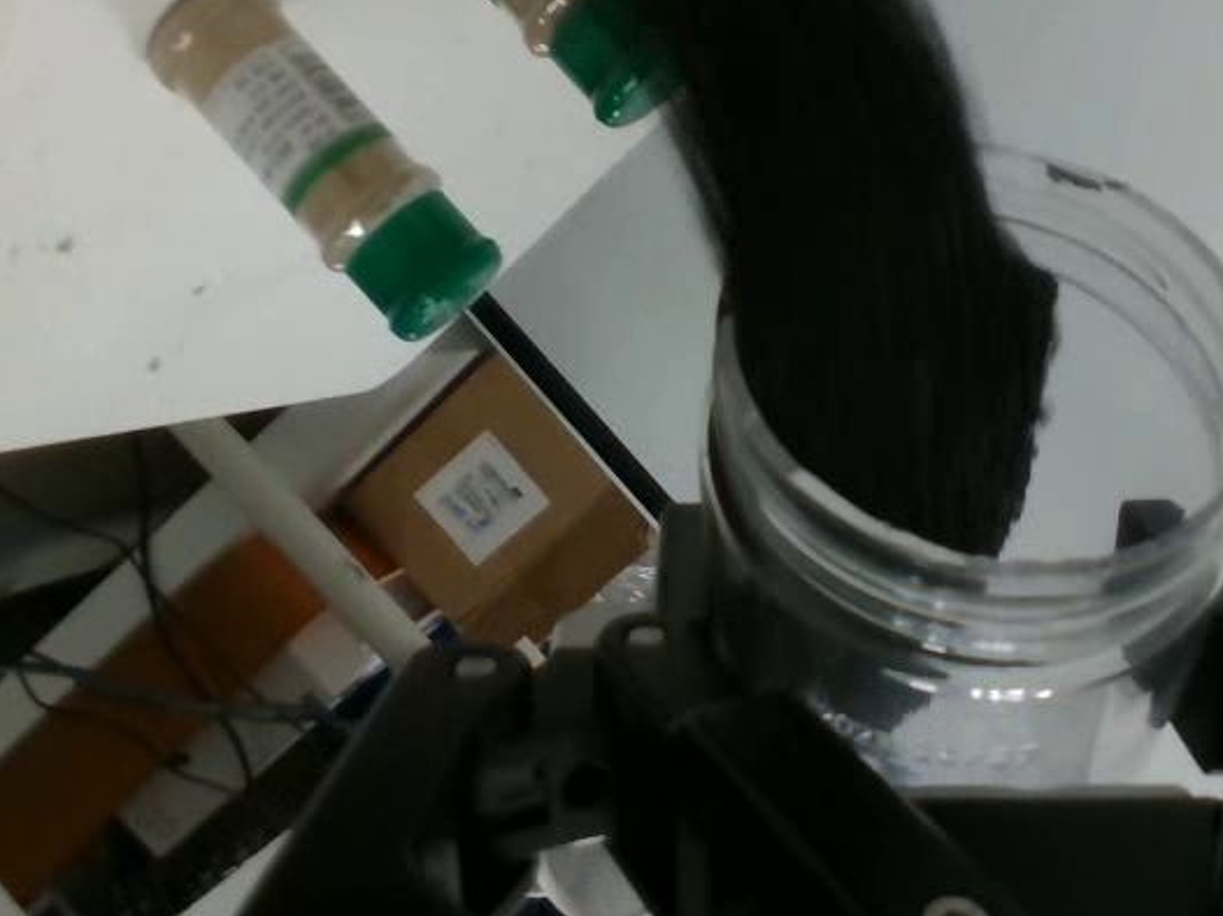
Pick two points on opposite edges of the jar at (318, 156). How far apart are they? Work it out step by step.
Actual span ≈ 3.2 cm
Endpoints: (276, 195), (369, 110)
Span in the image = √((369 - 276)² + (195 - 110)²) = 126 px
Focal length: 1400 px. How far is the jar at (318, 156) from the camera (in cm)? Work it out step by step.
Distance = focal length · actual span / span in the image = 1400 · 3.2 / 126 = 35.6 cm
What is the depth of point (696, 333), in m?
1.12
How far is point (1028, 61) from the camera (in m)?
0.91
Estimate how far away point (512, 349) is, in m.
0.94
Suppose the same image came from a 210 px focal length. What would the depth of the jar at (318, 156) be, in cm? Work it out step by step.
Distance = focal length · actual span / span in the image = 210 · 3.2 / 126 = 5.3 cm
